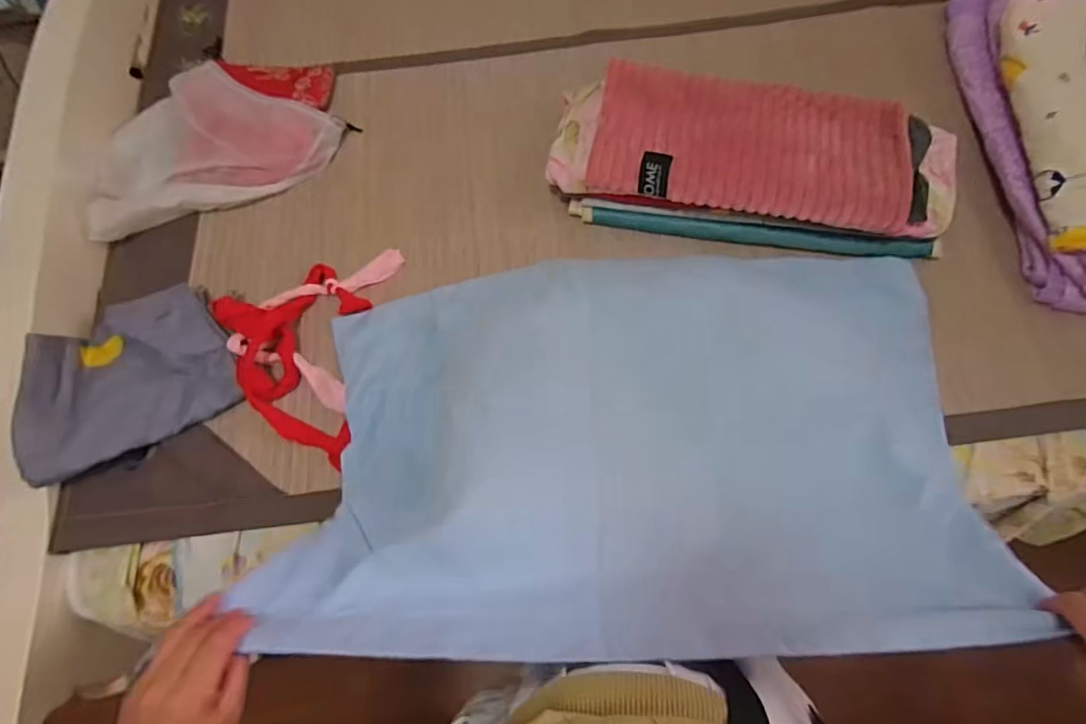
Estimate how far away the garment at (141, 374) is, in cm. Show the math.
Opposite edges: (11, 437), (233, 357)
True size ≈ 29.8 cm
Size in the image = √((233 - 11)² + (437 - 357)²) = 236 px
Focal length ≈ 550 px
Distance from the camera = focal length × true size / size in the image = 550 × 29.8 / 236 = 69.4 cm
